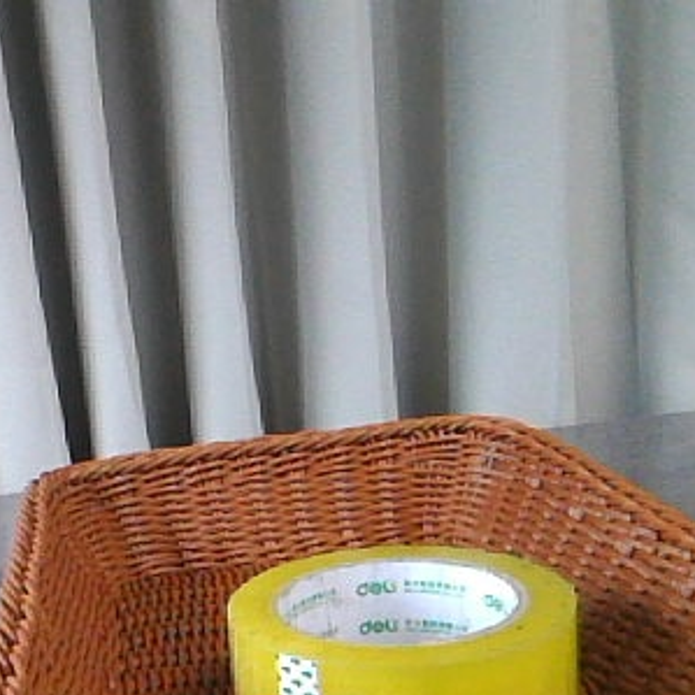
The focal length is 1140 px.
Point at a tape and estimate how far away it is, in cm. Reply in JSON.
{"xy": [382, 651], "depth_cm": 32.3}
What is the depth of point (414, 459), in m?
0.557
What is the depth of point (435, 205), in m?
0.771
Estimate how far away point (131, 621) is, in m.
0.504
